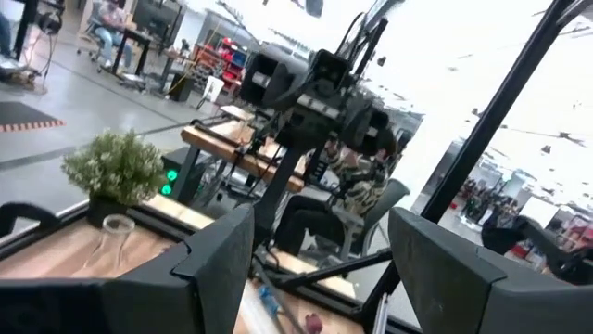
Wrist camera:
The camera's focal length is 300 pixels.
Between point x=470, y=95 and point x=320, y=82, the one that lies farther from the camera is point x=470, y=95.
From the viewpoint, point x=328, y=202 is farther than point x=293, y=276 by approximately 5 ft.
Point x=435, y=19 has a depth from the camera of 13 ft.
